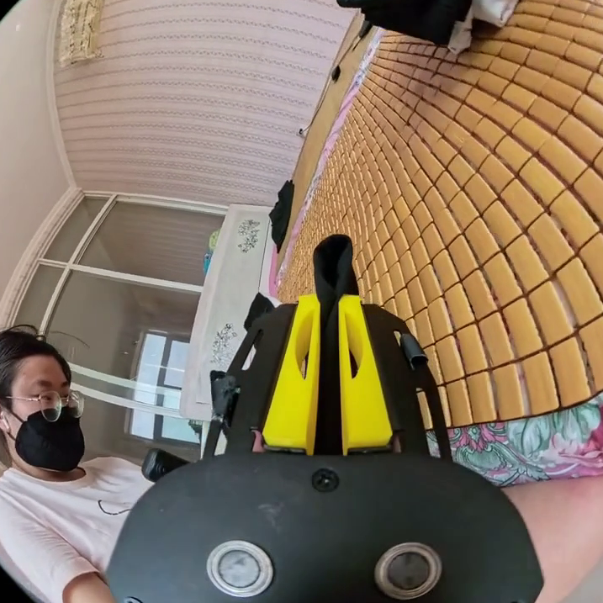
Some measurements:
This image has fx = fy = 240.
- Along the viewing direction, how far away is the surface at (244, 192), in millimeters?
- 1934 millimeters
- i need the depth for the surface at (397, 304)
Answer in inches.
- 10 inches
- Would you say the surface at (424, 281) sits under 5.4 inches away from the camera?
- no
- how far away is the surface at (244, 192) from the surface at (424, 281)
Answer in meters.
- 2.06 meters
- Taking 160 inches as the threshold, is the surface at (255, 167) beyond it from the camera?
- no
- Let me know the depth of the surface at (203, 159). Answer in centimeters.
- 164 centimeters
